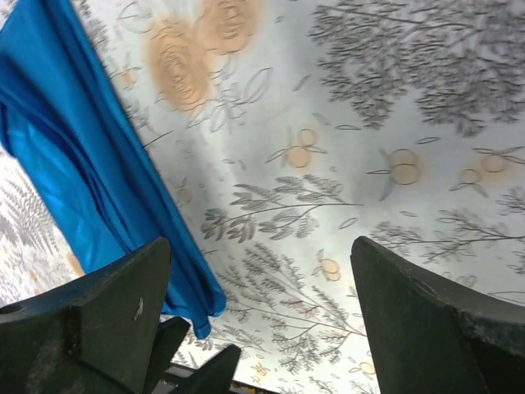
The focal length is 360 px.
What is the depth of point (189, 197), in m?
0.222
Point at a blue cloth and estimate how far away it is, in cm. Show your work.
Position in the image: (35, 81)
Opposite edges: (4, 25), (208, 333)
Apparent span = √((208 - 4)² + (333 - 25)²) = 369 px
Real span ≈ 25.5 cm
Distance = focal length · real span / apparent span = 360 · 25.5 / 369 = 24.9 cm
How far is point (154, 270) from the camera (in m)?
0.127
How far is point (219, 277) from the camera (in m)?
0.244
